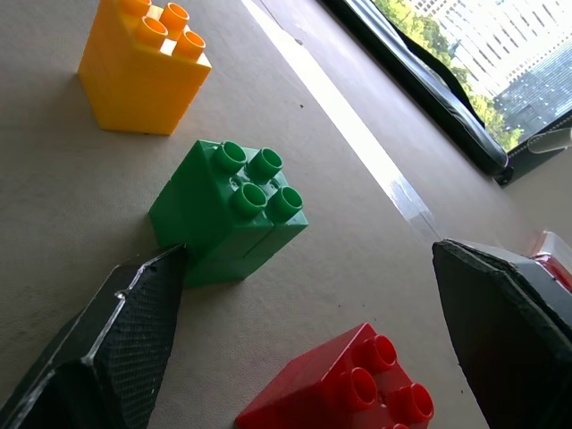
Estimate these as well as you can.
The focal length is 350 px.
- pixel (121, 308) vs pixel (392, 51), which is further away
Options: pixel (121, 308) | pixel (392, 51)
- pixel (392, 51)
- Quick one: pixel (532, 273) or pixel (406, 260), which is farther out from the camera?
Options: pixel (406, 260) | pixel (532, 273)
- pixel (406, 260)
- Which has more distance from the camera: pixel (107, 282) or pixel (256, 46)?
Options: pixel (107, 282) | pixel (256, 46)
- pixel (256, 46)
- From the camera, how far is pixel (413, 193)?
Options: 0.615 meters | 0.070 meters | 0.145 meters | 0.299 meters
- 0.299 meters
